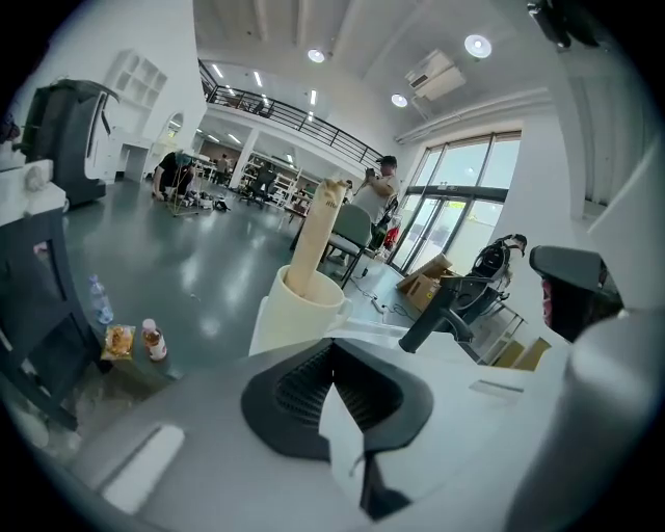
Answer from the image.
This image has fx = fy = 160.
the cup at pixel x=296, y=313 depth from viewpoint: 15 centimeters
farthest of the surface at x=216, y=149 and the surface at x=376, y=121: The surface at x=216, y=149
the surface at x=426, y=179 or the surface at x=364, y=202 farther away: The surface at x=426, y=179
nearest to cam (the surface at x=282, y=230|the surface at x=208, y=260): The surface at x=208, y=260
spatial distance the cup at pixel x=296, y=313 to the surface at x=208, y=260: 125 centimeters
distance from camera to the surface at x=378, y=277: 276 centimeters
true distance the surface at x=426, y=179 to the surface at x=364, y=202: 408 centimeters
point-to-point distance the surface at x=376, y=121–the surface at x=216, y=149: 786 centimeters
